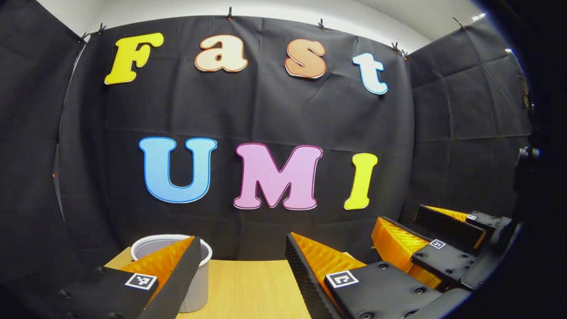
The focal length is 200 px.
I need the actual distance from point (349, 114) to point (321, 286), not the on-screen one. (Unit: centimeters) About 65.2cm, straight-line.
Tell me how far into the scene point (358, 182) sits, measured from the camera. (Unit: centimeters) Close to 66.2cm.
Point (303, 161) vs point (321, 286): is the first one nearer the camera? No
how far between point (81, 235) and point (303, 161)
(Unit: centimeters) The distance is about 92.5cm.
